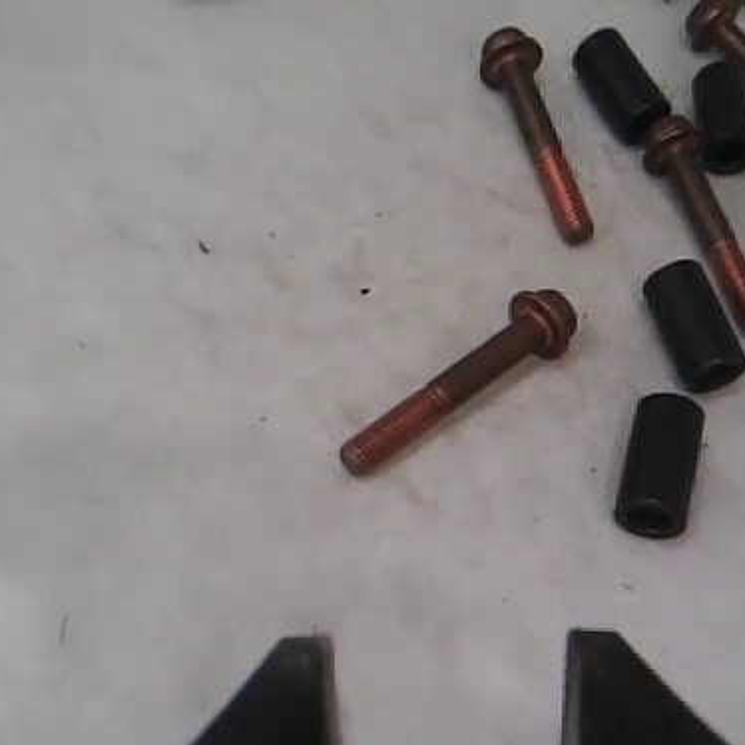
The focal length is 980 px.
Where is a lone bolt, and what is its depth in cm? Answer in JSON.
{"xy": [459, 377], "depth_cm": 26.0}
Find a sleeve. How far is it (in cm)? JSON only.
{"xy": [660, 461], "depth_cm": 25.5}
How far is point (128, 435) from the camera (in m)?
0.24
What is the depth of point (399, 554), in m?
0.24
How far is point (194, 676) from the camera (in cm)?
21.7
